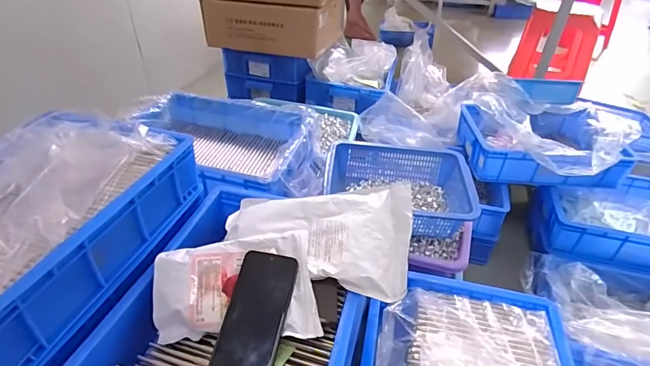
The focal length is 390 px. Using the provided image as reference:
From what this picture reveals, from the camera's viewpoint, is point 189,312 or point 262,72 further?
point 262,72

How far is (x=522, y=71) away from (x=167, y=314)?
6.698 feet

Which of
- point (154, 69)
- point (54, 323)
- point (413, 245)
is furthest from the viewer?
point (154, 69)

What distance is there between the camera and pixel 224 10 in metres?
1.228

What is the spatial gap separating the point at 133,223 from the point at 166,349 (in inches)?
7.21

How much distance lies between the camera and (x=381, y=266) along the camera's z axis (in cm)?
54.4

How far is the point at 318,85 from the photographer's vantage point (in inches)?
55.44

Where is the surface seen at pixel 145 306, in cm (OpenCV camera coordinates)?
(-24.3, 16.8, 52.6)

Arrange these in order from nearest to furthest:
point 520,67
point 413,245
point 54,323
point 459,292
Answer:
point 54,323
point 459,292
point 413,245
point 520,67

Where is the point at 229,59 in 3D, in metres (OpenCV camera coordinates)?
(-0.340, -0.441, 1.378)

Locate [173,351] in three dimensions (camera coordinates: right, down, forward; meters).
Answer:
(-0.193, 0.214, 0.494)

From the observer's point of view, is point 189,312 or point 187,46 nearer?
point 189,312

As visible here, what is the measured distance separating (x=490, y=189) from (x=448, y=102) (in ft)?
1.037

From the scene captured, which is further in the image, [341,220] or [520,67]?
[520,67]

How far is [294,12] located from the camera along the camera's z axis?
3.944 feet

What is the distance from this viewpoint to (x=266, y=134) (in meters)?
1.019

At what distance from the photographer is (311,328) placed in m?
0.497

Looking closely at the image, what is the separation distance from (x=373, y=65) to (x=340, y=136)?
33.9 centimetres

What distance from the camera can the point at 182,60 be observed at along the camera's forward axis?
191.3 cm

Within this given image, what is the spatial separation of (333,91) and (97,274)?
1067 millimetres

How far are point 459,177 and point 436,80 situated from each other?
773 mm

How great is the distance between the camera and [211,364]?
1.519 feet

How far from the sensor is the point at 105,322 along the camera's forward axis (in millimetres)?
483
